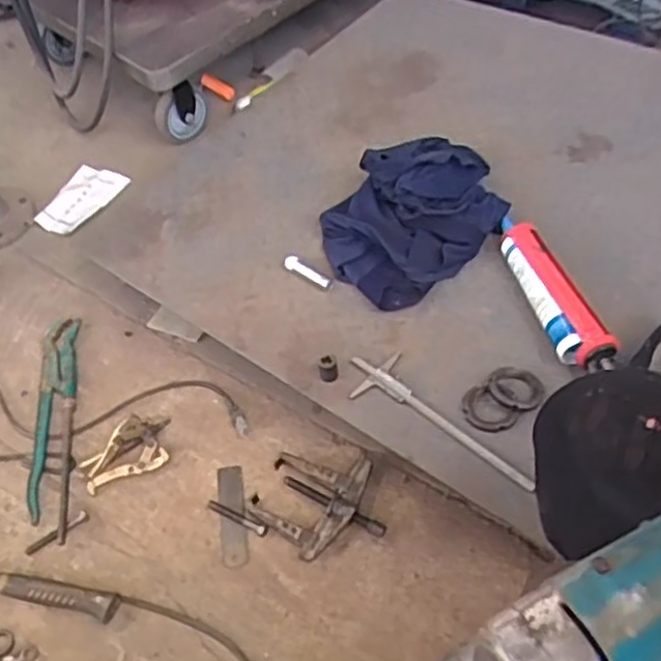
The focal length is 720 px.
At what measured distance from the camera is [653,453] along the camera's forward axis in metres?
0.564

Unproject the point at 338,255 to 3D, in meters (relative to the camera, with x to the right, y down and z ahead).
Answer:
(0.011, -0.116, 1.120)

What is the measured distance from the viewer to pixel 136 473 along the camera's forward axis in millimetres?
1029

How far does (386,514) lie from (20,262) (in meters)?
0.852

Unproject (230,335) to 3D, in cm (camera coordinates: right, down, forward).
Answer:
(-14.8, 0.7, 105.4)

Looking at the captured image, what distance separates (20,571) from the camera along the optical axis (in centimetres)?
95.3

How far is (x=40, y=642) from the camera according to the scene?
2.936 ft

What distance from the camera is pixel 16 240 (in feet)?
4.535

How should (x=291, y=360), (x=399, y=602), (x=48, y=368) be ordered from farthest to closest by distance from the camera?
(x=48, y=368) > (x=291, y=360) > (x=399, y=602)

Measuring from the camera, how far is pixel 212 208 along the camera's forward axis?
123.7 centimetres

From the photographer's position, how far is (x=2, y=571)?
0.953m

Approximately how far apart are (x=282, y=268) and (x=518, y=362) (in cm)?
38.6

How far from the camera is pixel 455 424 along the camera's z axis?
936 millimetres

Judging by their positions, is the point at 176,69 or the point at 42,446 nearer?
the point at 42,446

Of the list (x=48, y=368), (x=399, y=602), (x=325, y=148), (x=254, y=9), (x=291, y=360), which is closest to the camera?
(x=399, y=602)

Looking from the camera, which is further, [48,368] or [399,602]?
[48,368]

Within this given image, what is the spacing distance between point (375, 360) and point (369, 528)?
0.758ft

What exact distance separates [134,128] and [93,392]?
25.99 inches

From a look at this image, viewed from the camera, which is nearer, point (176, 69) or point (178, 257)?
point (178, 257)

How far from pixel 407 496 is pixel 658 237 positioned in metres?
0.568

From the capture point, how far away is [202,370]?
3.772 ft

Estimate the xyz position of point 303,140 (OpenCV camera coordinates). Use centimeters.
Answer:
(-5.1, -34.8, 133.4)

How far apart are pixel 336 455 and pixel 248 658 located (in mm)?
302
